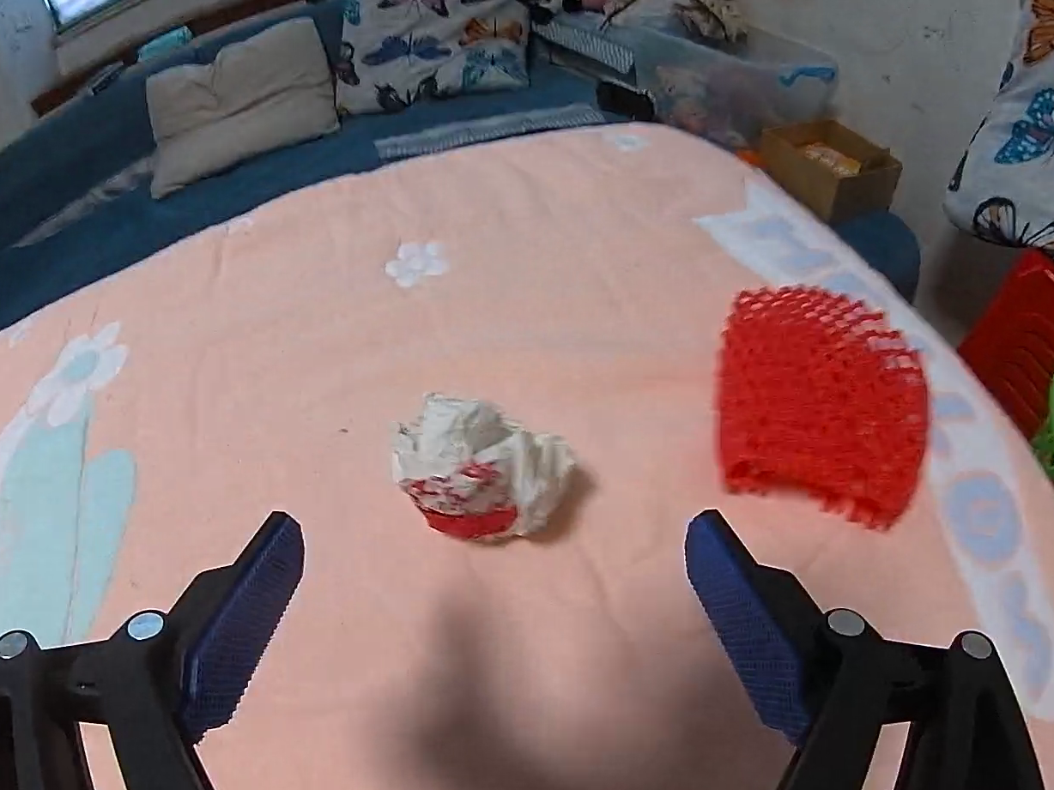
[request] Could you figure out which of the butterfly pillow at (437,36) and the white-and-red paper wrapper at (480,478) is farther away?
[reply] butterfly pillow
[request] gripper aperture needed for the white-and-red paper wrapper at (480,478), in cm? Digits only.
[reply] 6.3
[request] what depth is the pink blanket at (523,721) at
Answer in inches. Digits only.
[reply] 5.9
